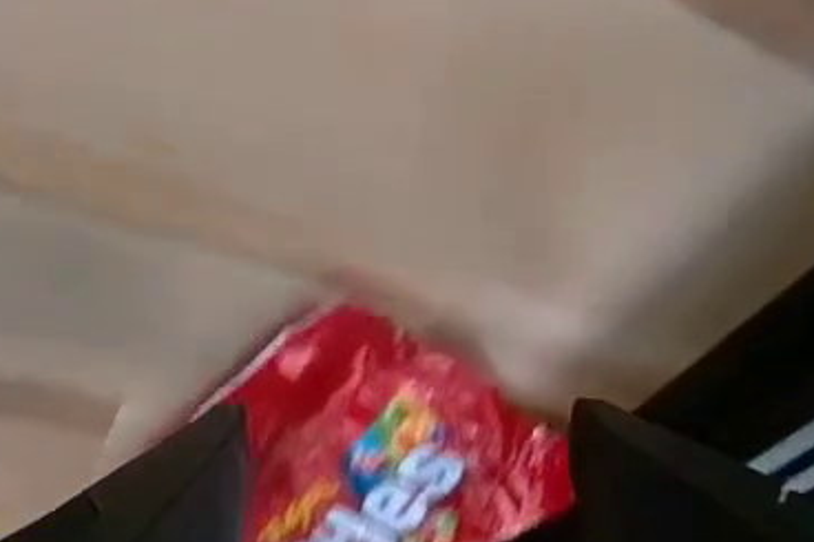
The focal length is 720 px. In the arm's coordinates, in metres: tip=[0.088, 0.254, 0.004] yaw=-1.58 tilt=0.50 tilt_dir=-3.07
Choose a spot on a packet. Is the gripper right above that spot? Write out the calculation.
Packet: pixel (383, 490)
Going straight down, the gripper lands at: (419, 409)
Gap right in the image ≈ -0.005 m
Gap up in the image ≈ -0.015 m
Image right, in the arm's axes = (cos(yaw), sin(yaw)) = (cos(-1.58), sin(-1.58)) = (-0.009, -1.000)
Image up, in the arm's axes = (-sin(yaw), cos(yaw)) = (1.000, -0.009)
Move = gap right × image right + gap up × image up = -0.005 × (-0.009, -1.000) + (-0.015) × (1.000, -0.009) = (-0.015, 0.005) m
Target = tip + move = (0.088, 0.254) + (-0.015, 0.005) = (0.073, 0.259) m
Length of the move = √((-0.015)² + 0.005²) = 0.016 m
Lined up (within 0.02 m)? 0.016 < 0.02, so yes
